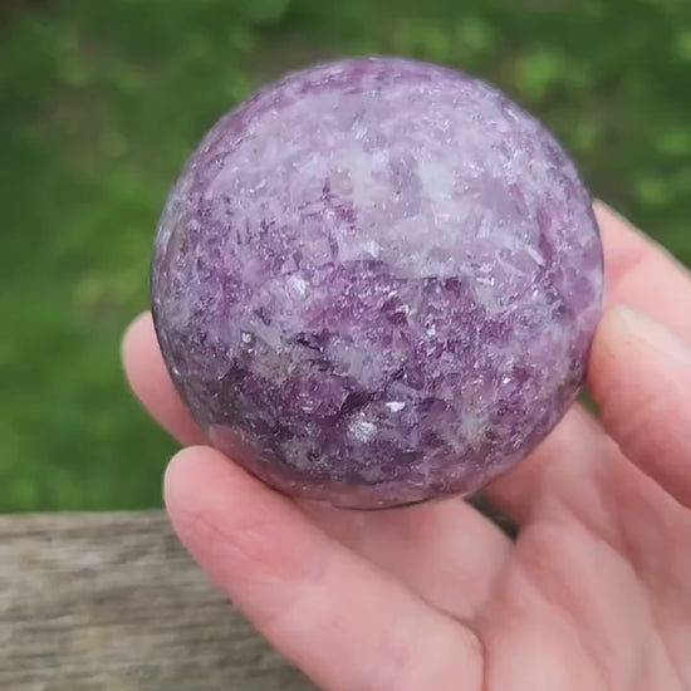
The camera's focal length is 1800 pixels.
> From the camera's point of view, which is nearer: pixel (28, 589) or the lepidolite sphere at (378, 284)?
the lepidolite sphere at (378, 284)
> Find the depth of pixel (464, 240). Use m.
0.242 metres
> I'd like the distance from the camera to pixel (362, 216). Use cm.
24.0 centimetres
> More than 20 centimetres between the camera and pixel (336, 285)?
yes
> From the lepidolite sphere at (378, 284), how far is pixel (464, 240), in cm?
1.3 centimetres
